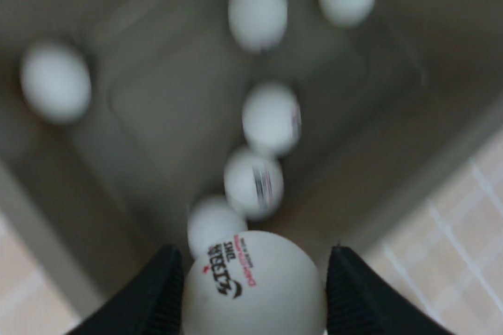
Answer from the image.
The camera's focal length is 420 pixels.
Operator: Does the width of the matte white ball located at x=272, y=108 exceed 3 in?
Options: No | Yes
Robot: No
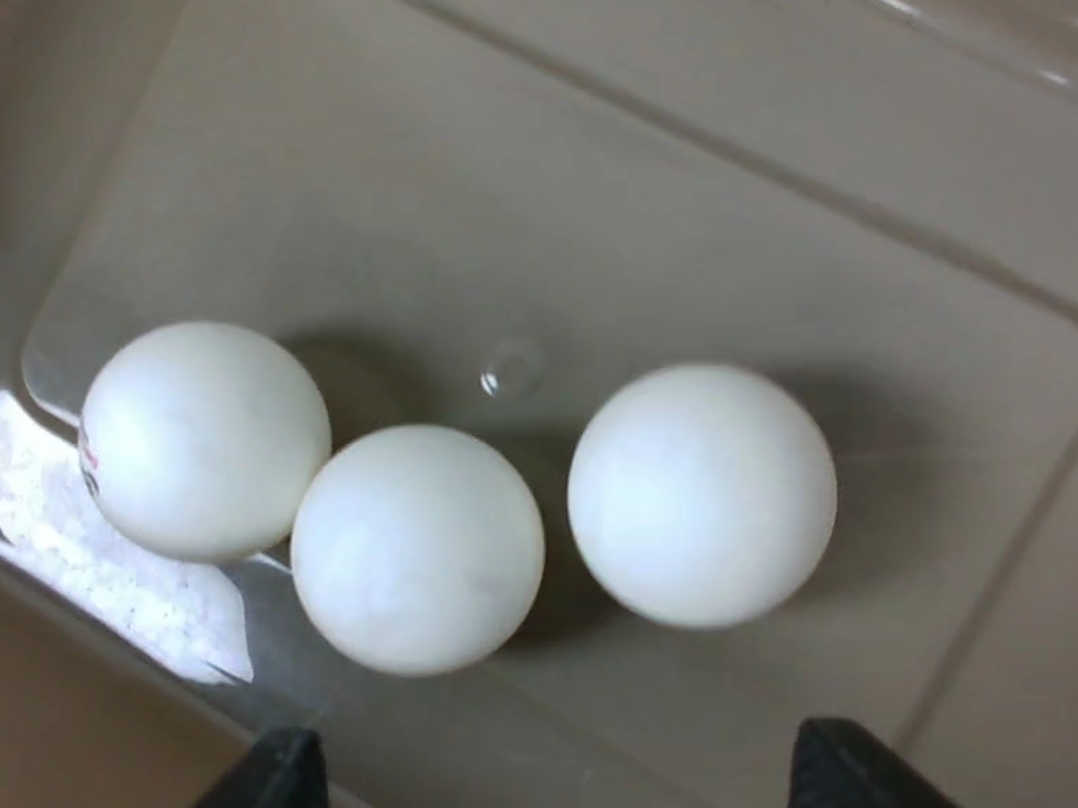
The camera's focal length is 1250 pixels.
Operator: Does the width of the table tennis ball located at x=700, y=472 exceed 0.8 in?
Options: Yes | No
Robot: Yes
